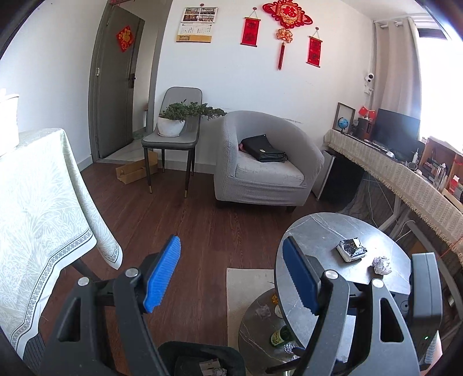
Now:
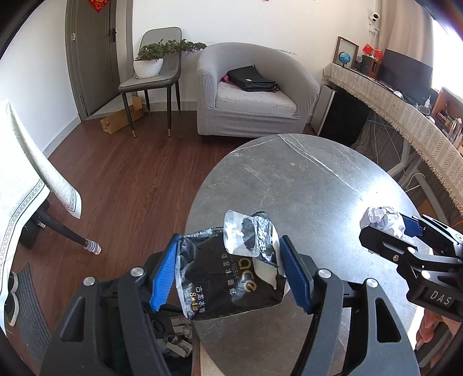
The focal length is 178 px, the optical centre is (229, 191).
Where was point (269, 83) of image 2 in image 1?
[279, 154]
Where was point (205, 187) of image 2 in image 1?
[279, 257]
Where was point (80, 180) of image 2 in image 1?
hidden
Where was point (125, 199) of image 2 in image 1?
[147, 253]
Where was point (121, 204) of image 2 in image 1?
[142, 257]
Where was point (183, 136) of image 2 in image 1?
[199, 198]
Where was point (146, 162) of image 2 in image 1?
[165, 220]
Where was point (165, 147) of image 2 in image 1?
[183, 208]
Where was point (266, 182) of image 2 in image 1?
[312, 252]
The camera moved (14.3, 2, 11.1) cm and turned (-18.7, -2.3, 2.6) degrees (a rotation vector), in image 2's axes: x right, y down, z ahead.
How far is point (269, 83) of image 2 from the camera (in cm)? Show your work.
In image 1: (279, 154)
Lens distortion: too large to triangulate
Depth ≈ 99.2 cm
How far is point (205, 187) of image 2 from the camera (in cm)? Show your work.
In image 1: (279, 257)
Lens distortion: too large to triangulate
Depth ≈ 22.6 cm
